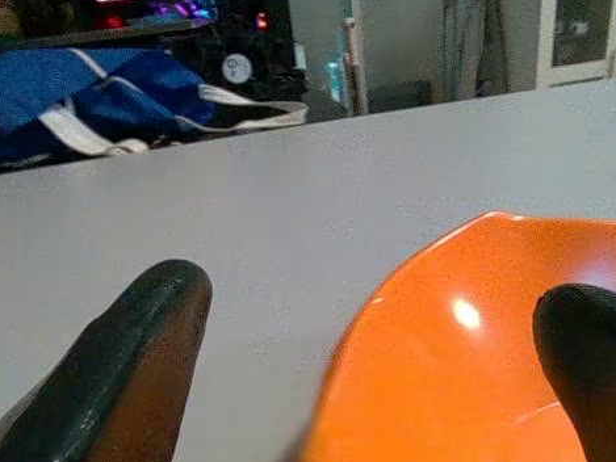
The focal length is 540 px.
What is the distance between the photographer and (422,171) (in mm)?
461

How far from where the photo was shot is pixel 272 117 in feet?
2.568

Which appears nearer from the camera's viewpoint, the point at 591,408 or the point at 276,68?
the point at 591,408

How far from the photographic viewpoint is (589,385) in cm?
8.3

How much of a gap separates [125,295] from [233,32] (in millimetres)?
939

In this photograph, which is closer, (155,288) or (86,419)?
(86,419)

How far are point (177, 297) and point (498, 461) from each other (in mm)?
136

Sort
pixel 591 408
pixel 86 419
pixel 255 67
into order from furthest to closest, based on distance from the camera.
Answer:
pixel 255 67, pixel 591 408, pixel 86 419

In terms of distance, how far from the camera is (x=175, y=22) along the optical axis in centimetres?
92.9

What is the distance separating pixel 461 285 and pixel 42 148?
650 mm

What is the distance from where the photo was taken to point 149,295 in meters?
0.082

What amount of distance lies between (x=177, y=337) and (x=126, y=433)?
20 millimetres

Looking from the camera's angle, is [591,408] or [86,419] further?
[591,408]

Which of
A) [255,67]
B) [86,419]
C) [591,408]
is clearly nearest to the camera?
[86,419]

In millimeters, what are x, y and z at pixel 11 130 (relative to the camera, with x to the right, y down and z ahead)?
(-363, -122, 671)

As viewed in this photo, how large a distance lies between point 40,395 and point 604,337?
0.258ft

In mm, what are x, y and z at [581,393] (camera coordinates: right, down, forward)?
(46, 27, 85)

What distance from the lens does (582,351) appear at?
0.084 metres

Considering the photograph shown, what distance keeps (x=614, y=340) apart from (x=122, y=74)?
2.535ft

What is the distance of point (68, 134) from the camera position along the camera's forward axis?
2.239 ft

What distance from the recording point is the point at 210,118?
0.791 m

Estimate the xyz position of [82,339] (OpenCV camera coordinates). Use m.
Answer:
(-0.030, 0.014, 0.071)

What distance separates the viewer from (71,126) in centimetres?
68.6
